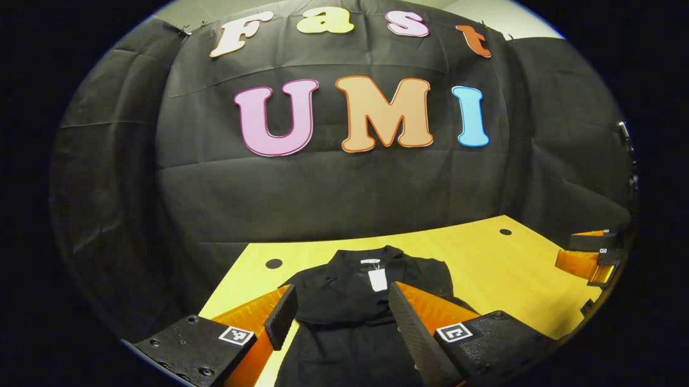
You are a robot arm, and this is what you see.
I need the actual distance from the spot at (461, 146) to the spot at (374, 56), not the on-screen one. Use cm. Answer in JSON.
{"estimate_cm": 49.6}
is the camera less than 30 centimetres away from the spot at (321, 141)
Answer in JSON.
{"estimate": false}
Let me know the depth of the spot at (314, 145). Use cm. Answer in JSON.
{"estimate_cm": 63.5}
